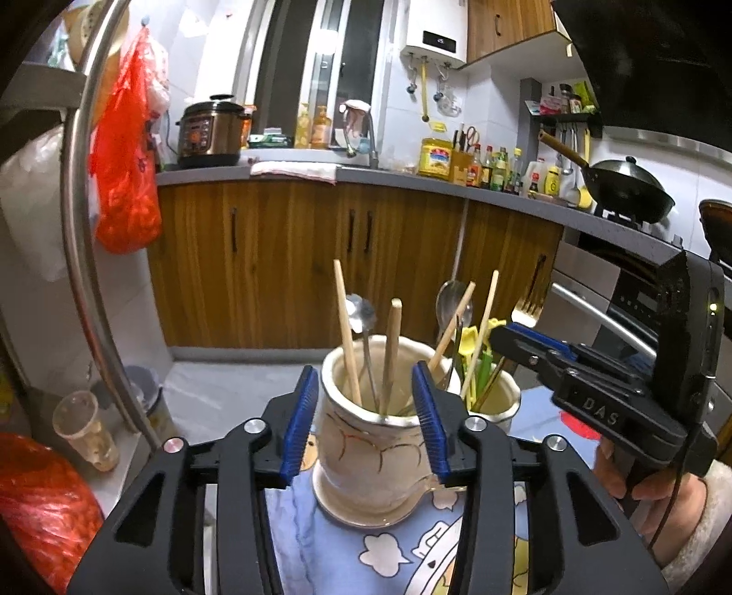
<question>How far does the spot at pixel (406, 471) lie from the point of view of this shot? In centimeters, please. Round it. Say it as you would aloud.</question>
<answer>fifteen centimetres</answer>
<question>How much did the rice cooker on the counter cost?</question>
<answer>I can't tell its price from the photo.</answer>
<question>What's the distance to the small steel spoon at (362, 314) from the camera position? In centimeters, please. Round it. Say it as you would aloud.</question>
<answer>nineteen centimetres</answer>
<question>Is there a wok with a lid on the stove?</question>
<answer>Yes, there is.</answer>
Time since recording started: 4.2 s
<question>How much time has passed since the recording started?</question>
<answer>4.2 s</answer>
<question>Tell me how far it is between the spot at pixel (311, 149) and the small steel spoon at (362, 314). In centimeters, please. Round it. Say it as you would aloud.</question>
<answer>one hundred thirty-nine centimetres</answer>
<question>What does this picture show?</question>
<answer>A kitchen seen from behind a black gripper with blue-lined jaws, with a ceramic pot of spoons and wooden sticks in front of it and a second gripper held by a hand on the right.</answer>
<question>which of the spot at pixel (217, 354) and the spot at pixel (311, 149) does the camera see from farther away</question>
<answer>the spot at pixel (311, 149)</answer>
